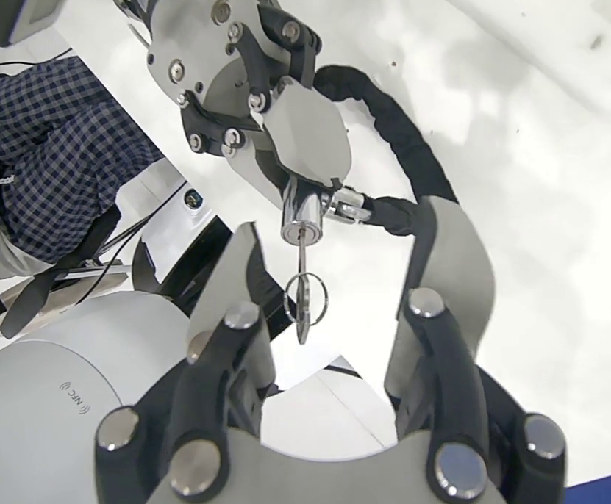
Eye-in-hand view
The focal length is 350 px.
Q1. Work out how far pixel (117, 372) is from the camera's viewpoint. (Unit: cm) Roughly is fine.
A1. 43cm

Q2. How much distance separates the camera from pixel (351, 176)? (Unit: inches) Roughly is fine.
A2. 15in

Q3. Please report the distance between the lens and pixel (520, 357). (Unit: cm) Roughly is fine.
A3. 39cm

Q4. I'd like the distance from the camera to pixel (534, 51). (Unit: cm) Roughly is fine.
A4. 24cm

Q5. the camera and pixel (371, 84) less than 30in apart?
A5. Yes

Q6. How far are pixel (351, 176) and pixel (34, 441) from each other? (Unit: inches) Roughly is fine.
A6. 15in

